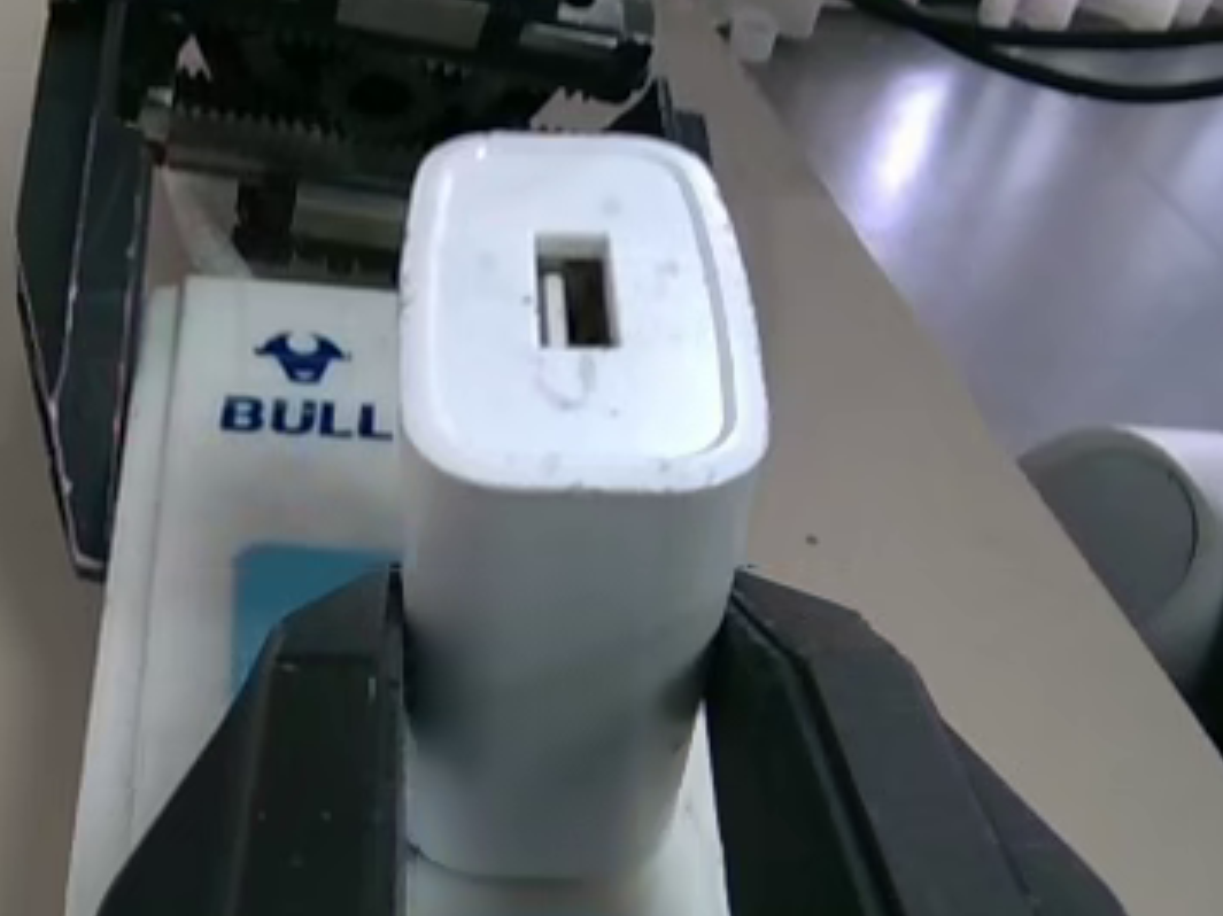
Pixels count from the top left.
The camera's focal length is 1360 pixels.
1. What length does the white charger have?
58 mm
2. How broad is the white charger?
21 mm
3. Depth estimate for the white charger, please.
88 mm
